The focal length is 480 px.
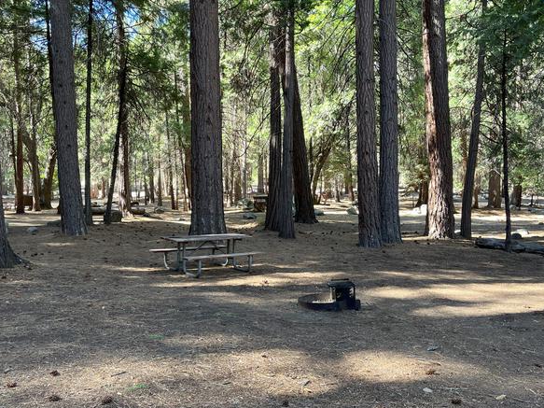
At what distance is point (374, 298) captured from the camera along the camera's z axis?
6.85 m

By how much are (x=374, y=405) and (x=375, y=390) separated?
264 mm

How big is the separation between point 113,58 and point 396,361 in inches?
605

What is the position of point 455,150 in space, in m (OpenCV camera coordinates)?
(9.75, -2.82, 26.21)

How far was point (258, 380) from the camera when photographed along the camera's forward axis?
358 cm

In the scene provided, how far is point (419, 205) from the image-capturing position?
31.7 metres

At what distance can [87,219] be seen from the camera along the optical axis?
15628 mm

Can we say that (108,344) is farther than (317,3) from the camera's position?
No

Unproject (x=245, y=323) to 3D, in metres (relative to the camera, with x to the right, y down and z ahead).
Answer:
(-0.28, 1.27, 5.11)

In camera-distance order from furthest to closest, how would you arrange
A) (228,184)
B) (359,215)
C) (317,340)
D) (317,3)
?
1. (228,184)
2. (317,3)
3. (359,215)
4. (317,340)

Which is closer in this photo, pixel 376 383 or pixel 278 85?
pixel 376 383

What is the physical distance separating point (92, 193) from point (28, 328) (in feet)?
196

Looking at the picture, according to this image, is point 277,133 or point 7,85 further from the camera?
point 7,85

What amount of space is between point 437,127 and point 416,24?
15.5 ft

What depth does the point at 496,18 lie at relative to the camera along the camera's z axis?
10.9 metres

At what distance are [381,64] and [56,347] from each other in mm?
10088

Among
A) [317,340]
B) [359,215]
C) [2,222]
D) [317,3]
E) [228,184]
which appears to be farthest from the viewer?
[228,184]

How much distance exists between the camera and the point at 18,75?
1774cm

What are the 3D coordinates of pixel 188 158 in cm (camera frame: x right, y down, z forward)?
(-440, -241, 2551)

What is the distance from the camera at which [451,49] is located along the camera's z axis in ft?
53.9

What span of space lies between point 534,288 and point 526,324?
2.67m

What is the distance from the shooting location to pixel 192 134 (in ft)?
31.2

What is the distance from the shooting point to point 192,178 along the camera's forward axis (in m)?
9.70
